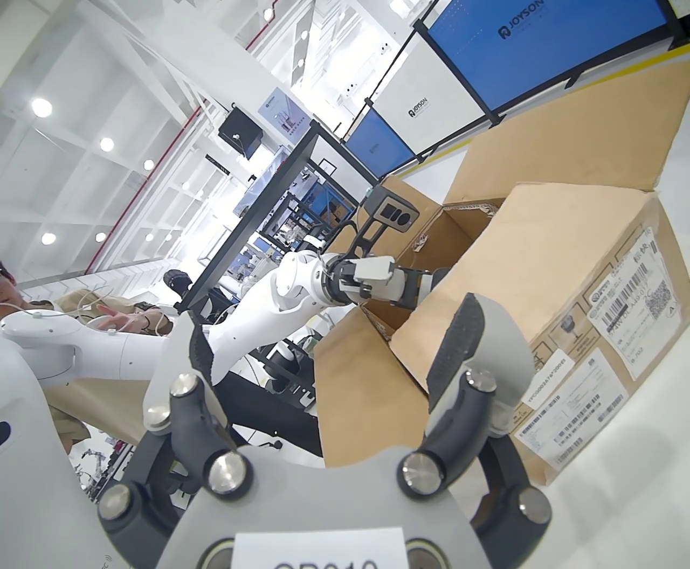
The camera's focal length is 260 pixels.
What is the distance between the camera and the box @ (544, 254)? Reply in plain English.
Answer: Seen from the camera, the box @ (544, 254) lies at a depth of 0.212 m.
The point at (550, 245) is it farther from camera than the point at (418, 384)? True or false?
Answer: false
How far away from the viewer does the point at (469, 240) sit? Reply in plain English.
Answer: From the lens, the point at (469, 240) is about 0.490 m away.
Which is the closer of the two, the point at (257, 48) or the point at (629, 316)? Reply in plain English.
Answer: Of the point at (257, 48) and the point at (629, 316), the lower depth value goes to the point at (629, 316).
